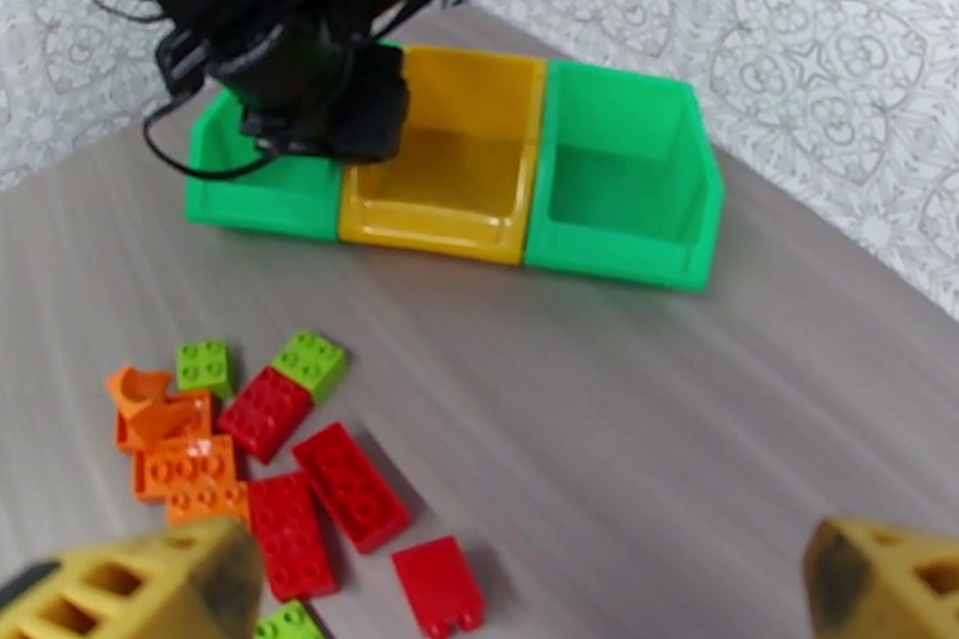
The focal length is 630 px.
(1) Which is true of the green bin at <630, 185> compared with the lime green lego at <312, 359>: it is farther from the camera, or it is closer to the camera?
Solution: farther
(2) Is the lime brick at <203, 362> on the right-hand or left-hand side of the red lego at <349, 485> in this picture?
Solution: left
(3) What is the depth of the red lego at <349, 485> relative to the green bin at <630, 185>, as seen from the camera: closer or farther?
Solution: closer
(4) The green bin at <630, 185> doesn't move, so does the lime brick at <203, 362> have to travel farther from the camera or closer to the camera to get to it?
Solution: farther
